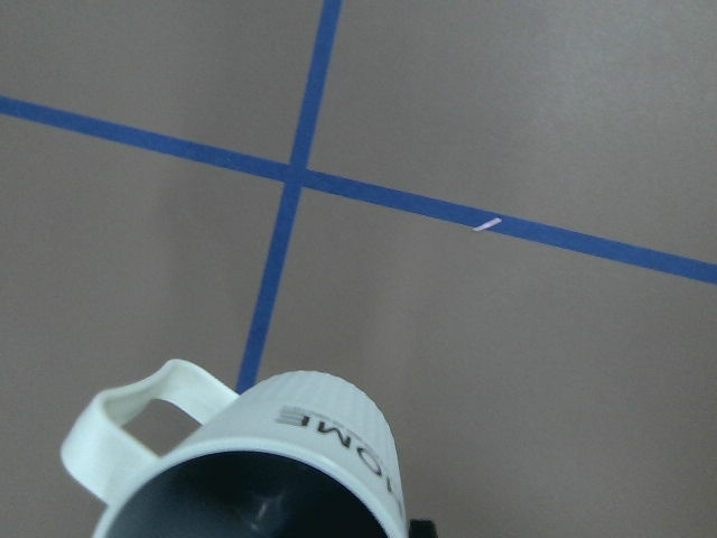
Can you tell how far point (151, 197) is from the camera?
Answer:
28.4 cm
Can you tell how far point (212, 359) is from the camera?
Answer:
28.2 cm
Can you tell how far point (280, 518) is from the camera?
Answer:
19.3 cm
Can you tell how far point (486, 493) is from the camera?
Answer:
27.2 cm
